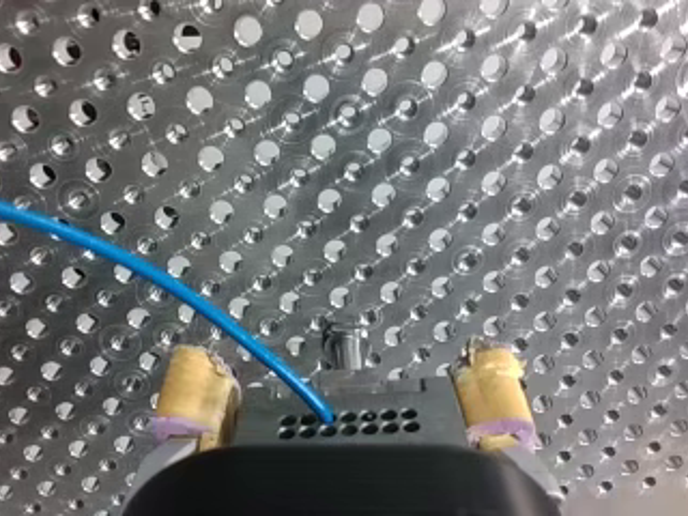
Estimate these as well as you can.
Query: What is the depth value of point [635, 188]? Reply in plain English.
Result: Approximately 0.238m.
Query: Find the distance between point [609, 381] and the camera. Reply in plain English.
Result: Close to 0.271m.
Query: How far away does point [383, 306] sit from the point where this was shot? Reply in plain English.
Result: About 0.253m from the camera.
